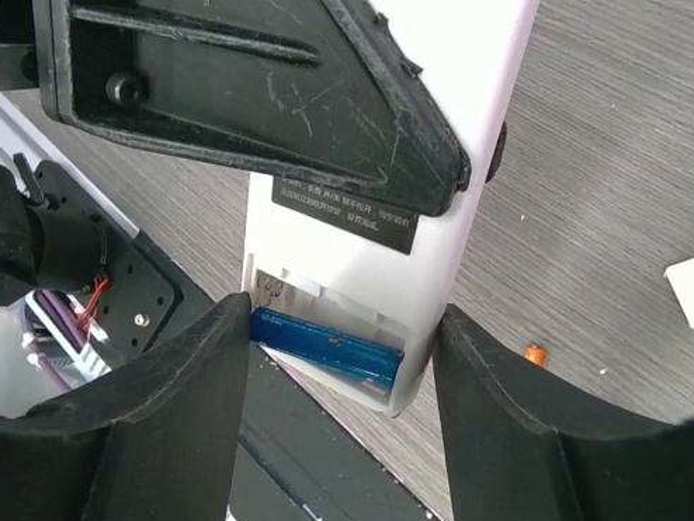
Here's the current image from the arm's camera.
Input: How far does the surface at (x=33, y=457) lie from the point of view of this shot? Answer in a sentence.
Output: The scene depth at the surface at (x=33, y=457) is 4.9 cm.
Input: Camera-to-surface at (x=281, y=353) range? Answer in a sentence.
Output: The surface at (x=281, y=353) has a depth from the camera of 14.4 cm.
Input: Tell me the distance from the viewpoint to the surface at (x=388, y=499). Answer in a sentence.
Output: The estimated depth of the surface at (x=388, y=499) from the camera is 33.9 cm.
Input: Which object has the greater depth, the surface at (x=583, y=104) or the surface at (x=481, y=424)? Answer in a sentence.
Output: Out of the surface at (x=583, y=104) and the surface at (x=481, y=424), the one further from the camera is the surface at (x=583, y=104).
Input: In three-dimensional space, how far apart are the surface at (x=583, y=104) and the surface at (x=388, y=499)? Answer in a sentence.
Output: The surface at (x=583, y=104) and the surface at (x=388, y=499) are 26.0 cm apart.
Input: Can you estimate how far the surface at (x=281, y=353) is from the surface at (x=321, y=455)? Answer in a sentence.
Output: In the real scene, the surface at (x=321, y=455) and the surface at (x=281, y=353) are separated by 23.8 cm, point to point.
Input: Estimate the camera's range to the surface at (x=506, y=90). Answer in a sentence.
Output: The camera is separated from the surface at (x=506, y=90) by 10.8 cm.
